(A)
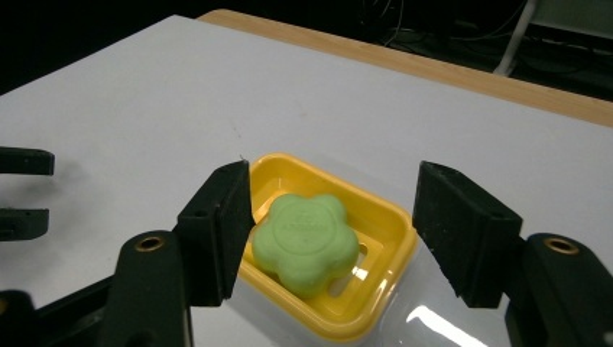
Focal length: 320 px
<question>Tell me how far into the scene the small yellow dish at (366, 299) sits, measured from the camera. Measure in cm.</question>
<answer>17.3 centimeters</answer>
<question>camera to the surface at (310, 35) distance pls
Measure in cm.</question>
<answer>48.7 centimeters</answer>
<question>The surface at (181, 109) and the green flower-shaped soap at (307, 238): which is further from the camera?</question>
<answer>The surface at (181, 109)</answer>
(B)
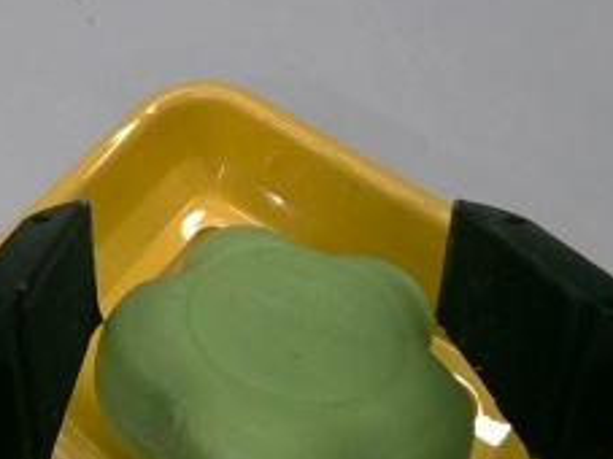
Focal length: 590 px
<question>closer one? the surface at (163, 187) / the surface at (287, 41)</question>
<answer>The surface at (163, 187)</answer>
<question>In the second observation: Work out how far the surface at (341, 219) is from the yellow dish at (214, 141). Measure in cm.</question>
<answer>3.9 centimeters</answer>
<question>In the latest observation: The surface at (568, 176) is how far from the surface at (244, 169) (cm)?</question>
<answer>9.6 centimeters</answer>
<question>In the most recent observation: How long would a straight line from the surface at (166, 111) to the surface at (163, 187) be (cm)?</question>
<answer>2.1 centimeters</answer>
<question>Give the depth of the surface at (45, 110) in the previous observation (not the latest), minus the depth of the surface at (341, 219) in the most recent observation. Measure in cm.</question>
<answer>23.2 centimeters</answer>
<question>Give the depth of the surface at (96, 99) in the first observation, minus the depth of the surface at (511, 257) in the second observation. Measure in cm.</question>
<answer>29.8 centimeters</answer>
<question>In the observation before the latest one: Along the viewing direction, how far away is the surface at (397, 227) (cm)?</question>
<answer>20.3 centimeters</answer>
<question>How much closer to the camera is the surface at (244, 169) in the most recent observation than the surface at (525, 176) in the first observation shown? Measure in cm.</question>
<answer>10.0 centimeters</answer>
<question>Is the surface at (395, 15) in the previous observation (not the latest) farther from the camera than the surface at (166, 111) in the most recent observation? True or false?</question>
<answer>True</answer>
